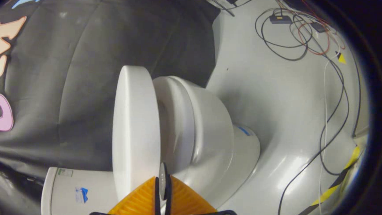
Which sits in front relative to the camera, the black cloth wall at (97, 69) or the glossy pale floor at (273, 91)? Return JSON.
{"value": "glossy pale floor"}
Which sits in front relative to the camera, point (43, 135) or point (59, 55)? Return JSON.
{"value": "point (59, 55)"}
Which sits in front relative to the camera, point (83, 98) or point (56, 175)? Return JSON.
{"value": "point (56, 175)"}
Which sits in front relative to the camera, point (267, 67) or point (117, 38)? Return JSON.
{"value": "point (267, 67)"}
Can you tell if point (56, 64) is more than 37 in away from the camera? Return JSON.
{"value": false}
